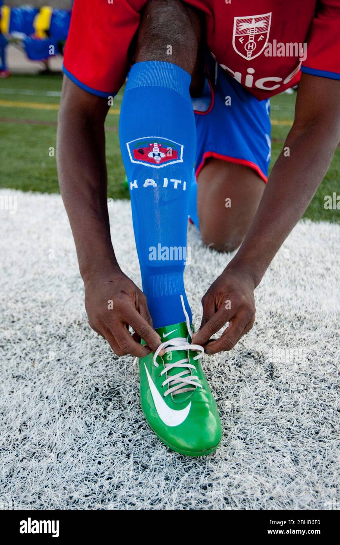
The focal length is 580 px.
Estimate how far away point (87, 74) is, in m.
0.911
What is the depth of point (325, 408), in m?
0.871
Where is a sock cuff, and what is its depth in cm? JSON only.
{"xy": [159, 77], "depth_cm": 84.4}
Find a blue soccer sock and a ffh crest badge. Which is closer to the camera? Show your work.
Blue soccer sock: pixel (159, 181), depth ≈ 82.4 cm
Ffh crest badge: pixel (251, 35), depth ≈ 96.8 cm
Depths: 82.4 < 96.8
Closer: blue soccer sock
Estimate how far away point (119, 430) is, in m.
0.838
